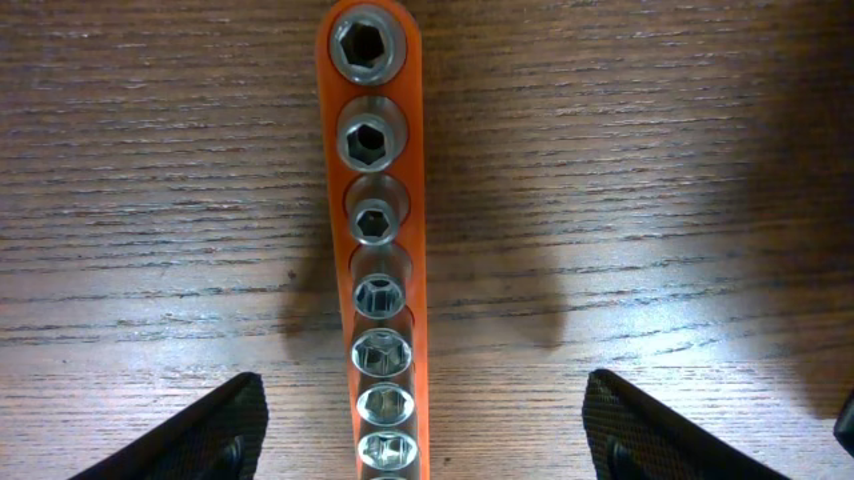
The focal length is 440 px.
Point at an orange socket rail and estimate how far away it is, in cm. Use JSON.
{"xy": [368, 38], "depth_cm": 6.0}
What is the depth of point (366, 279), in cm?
7.1
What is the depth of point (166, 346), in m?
0.102
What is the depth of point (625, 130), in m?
0.082
